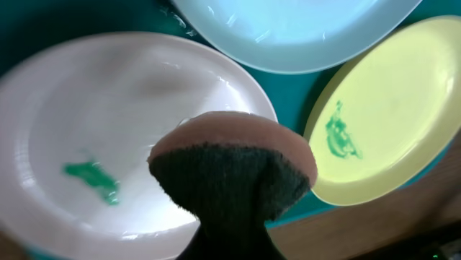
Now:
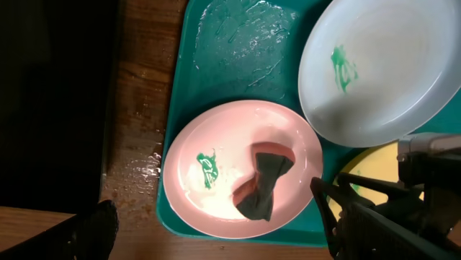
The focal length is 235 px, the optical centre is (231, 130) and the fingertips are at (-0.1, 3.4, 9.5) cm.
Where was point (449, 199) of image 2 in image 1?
out of view
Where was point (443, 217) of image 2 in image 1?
out of view
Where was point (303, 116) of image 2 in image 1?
[206, 43]
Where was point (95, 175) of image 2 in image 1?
out of view
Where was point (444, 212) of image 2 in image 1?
out of view
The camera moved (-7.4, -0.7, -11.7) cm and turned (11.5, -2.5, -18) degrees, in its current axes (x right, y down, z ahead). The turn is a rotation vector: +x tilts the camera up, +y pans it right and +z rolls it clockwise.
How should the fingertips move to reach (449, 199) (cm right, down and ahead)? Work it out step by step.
Match in image 1: out of view, so can't triangulate
Depth ~ 16.1 cm
Right of the camera ~ 15.2 cm
Down from the camera ~ 4.8 cm
From the fingertips = (right, down, depth) - fingertips = (15.2, 4.8, 16.1) - (-0.1, 3.4, 9.5) = (15.3, 1.4, 6.6) cm
Would the fingertips close on that exact spot? no
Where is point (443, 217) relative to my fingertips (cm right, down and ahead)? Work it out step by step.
Match in image 1: out of view, so can't triangulate
Depth ~ 17.2 cm
Right of the camera ~ 15.7 cm
Down from the camera ~ 6.4 cm
From the fingertips = (right, down, depth) - fingertips = (15.7, 6.4, 17.2) - (-0.1, 3.4, 9.5) = (15.8, 3.0, 7.7) cm
Would the fingertips close on that exact spot? no
